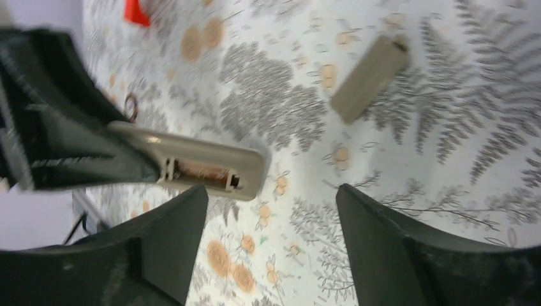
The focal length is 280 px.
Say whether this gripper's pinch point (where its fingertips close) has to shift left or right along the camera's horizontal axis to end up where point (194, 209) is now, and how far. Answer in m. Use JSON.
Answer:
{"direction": "left", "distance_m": 0.035}

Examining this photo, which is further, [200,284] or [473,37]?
[200,284]

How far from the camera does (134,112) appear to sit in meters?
0.408

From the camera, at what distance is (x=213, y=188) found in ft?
0.755

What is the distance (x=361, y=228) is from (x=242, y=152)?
13.4 centimetres

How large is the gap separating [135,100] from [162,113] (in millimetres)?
82

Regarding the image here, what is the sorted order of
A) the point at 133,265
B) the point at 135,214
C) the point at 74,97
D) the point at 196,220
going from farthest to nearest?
the point at 135,214
the point at 74,97
the point at 196,220
the point at 133,265

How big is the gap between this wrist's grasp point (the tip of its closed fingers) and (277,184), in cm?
9.0

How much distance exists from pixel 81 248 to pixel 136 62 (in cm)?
39.4

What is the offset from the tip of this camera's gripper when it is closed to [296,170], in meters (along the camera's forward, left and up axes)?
(0.074, -0.020, 0.007)

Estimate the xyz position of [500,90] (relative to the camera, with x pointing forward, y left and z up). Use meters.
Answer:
(0.137, -0.114, 0.033)

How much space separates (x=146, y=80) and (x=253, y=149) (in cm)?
22.3

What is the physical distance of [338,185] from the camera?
0.658 feet

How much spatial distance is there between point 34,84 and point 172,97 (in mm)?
178

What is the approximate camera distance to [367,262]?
0.341ft

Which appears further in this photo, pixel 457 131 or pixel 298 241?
pixel 298 241

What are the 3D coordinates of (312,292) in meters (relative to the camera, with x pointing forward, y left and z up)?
(0.225, -0.033, -0.112)

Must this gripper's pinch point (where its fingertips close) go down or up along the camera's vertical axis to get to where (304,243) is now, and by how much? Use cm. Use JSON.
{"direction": "down", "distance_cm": 5.3}

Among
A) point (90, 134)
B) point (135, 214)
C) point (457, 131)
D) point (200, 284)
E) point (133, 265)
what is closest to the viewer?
point (133, 265)

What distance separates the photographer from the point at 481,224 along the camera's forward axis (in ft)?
0.480

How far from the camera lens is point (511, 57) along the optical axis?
133 millimetres

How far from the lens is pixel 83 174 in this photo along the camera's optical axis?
20.4 centimetres

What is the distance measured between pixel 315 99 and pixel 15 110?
0.192m

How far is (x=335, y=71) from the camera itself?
0.636ft

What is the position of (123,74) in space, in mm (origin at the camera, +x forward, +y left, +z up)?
(427, 233, 127)

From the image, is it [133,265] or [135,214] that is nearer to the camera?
[133,265]

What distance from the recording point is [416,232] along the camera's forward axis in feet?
0.265
